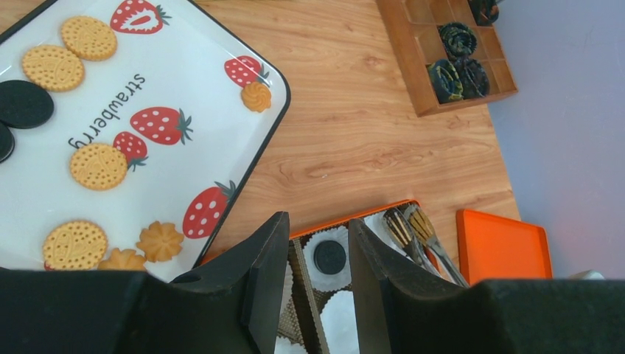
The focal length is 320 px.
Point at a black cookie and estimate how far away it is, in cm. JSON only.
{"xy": [329, 255], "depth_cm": 42.7}
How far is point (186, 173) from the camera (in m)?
0.365
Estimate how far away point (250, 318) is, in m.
0.071
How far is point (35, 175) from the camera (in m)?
0.293
